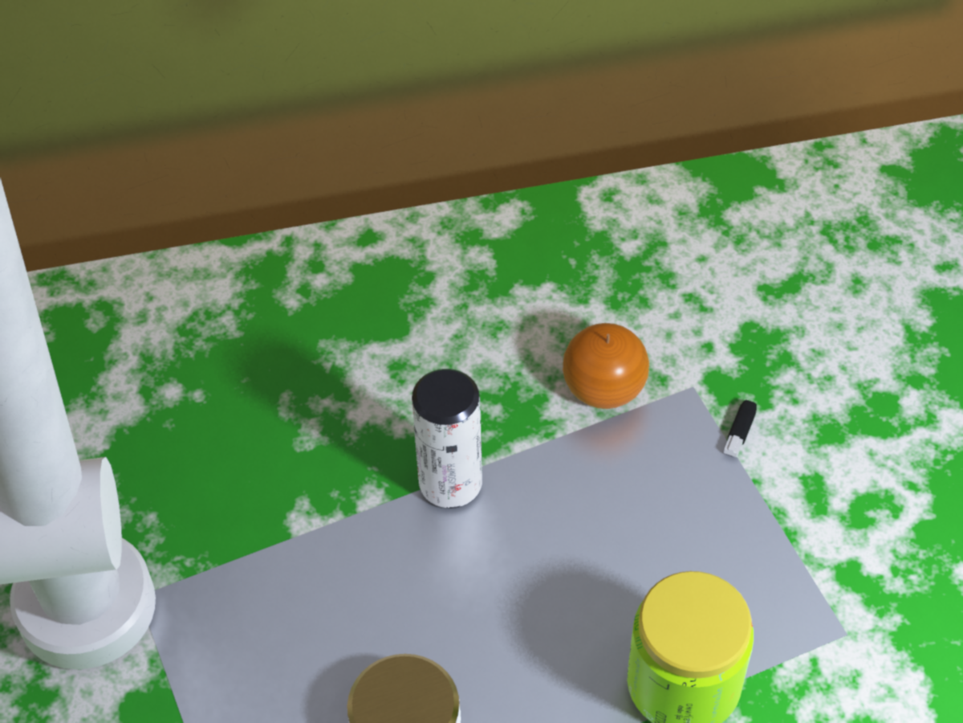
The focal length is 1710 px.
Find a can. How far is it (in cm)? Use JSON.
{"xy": [448, 437], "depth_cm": 133.5}
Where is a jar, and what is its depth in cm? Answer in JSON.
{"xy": [689, 649], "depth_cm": 123.0}
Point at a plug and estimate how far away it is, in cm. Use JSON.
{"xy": [741, 427], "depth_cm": 145.2}
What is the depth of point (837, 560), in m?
1.393
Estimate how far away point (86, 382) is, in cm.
150.9
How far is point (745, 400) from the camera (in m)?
1.471
